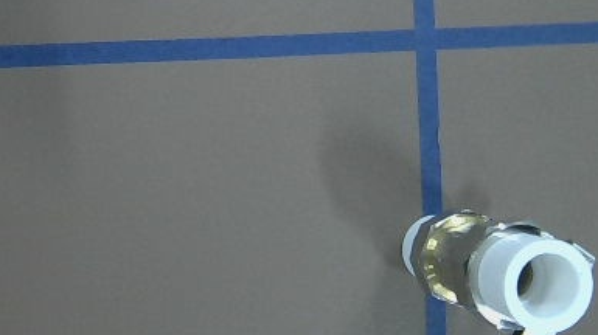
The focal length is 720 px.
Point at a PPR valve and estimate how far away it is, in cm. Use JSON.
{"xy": [527, 279], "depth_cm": 27.6}
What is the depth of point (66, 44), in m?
0.33
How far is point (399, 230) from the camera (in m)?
0.34
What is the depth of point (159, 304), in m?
0.34
